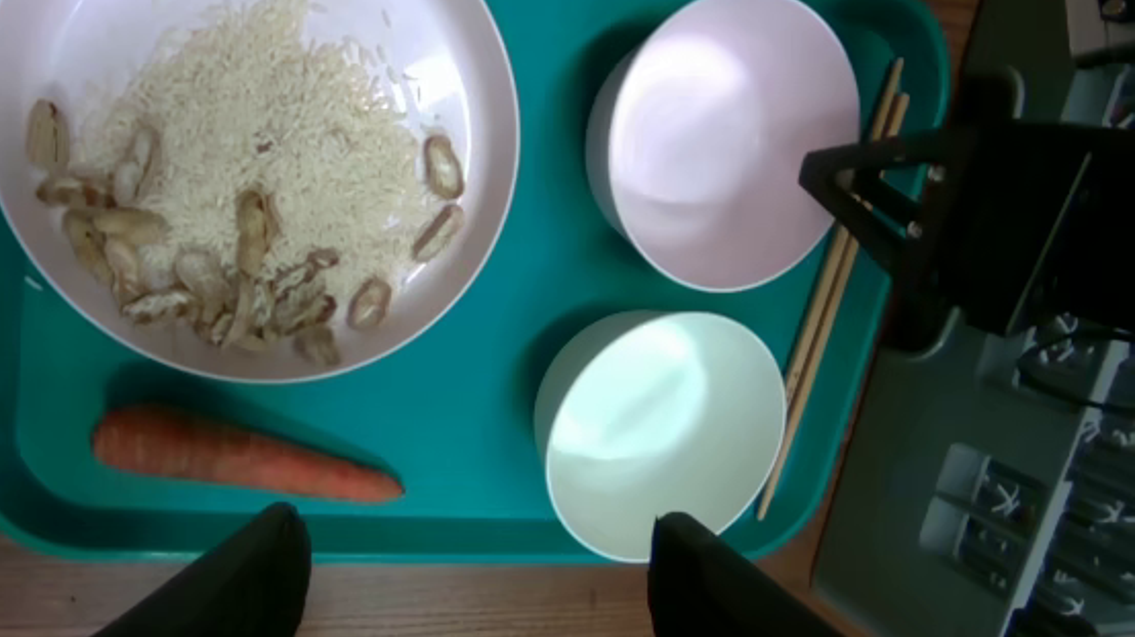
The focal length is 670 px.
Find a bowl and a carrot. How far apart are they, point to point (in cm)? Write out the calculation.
Bowl: at (728, 97), depth ~ 29.8 cm
Carrot: at (162, 443), depth ~ 24.9 cm
Gap in the image plane ~ 27.3 cm
Depth gap = 29.8 - 24.9 = 4.9 cm
Distance = sqrt(gap in the image plane**2 + depth gap**2) = sqrt(27.3**2 + 4.9**2) = 27.7 cm
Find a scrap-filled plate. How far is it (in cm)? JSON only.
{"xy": [162, 27], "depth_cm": 23.3}
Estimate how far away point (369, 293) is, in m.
0.276
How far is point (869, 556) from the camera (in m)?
0.378
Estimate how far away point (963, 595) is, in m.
0.329
